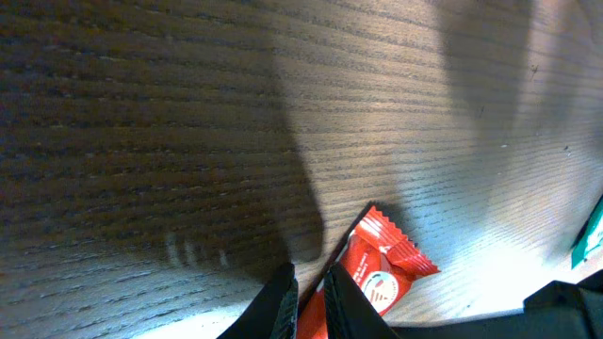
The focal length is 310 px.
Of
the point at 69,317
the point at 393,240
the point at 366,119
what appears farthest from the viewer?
the point at 393,240

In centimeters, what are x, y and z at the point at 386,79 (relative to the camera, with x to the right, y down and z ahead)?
(2.3, -2.5, 8.5)

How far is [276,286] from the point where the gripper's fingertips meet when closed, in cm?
2.0

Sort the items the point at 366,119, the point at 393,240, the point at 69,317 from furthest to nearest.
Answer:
1. the point at 393,240
2. the point at 366,119
3. the point at 69,317

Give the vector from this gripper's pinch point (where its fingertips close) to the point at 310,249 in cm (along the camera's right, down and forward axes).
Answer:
(0.3, -0.9, 0.2)

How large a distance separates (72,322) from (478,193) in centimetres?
16.5

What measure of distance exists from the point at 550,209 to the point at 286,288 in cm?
27.4

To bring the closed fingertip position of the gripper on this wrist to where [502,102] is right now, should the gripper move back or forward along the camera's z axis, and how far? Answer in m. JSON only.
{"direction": "forward", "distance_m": 0.033}

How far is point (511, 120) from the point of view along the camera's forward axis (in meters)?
0.141

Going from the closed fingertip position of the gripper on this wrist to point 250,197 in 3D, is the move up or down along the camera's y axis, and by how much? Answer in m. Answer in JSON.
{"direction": "up", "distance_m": 0.027}

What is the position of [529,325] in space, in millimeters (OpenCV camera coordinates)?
(75, 52, 100)

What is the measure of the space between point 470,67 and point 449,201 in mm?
61

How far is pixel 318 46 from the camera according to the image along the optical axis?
2.73 inches

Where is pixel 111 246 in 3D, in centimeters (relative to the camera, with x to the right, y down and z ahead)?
(-3.9, 1.6, 6.2)

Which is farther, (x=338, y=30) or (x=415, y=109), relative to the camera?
(x=415, y=109)

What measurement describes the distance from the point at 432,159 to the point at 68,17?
0.112 meters

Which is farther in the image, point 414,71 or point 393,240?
point 393,240

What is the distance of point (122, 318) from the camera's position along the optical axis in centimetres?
7.0

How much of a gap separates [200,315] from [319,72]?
0.071 meters

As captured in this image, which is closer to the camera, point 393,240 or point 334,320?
point 334,320

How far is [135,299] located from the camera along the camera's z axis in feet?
0.229

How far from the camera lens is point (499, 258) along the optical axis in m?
0.227

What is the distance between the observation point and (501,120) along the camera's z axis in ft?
0.443

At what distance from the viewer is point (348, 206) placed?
3.90 inches

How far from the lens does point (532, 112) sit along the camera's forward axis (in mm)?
150

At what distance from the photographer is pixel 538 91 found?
14.5cm
